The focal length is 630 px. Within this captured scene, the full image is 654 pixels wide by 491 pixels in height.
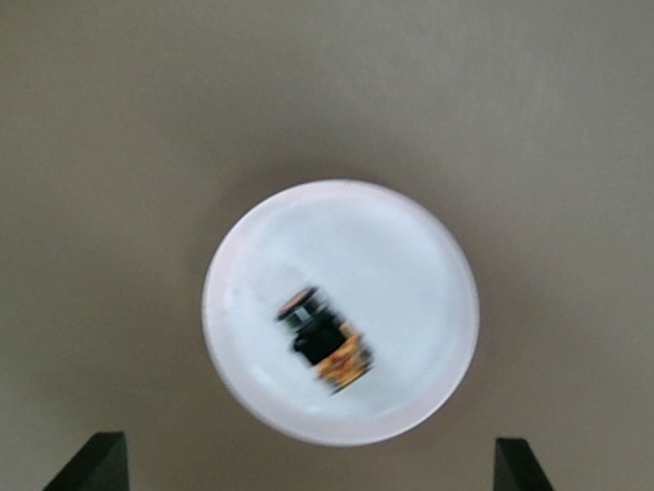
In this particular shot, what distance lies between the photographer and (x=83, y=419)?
48.9 centimetres

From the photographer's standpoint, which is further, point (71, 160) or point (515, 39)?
point (71, 160)

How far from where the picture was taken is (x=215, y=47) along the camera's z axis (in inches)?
16.43

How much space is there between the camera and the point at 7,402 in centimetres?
49.7

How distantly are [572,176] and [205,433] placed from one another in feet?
1.053

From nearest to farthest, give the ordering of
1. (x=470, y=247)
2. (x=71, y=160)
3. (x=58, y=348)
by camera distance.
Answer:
(x=470, y=247), (x=71, y=160), (x=58, y=348)

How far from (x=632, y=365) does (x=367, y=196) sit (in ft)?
0.704

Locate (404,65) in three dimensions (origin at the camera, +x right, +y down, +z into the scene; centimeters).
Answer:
(5.1, -11.7, 40.1)

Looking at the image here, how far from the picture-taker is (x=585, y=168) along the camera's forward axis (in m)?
0.396

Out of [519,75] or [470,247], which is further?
[470,247]

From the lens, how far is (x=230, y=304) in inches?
17.55

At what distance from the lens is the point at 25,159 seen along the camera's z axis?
0.454 meters

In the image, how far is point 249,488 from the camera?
480 mm

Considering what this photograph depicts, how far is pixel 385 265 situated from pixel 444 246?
4.2 cm

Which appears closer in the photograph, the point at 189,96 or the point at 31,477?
the point at 189,96

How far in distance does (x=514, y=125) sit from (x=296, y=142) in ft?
0.473

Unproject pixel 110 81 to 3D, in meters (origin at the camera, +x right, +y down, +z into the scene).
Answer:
(-0.149, -0.113, 0.433)

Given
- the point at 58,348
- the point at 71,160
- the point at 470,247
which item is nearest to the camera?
the point at 470,247

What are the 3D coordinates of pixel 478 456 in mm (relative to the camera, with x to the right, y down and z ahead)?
(109, 151, 447)

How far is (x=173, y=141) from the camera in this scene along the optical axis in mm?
435

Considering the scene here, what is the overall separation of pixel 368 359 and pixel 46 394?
25.3cm

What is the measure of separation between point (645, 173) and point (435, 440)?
9.17 inches

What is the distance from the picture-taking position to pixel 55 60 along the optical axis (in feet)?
1.431
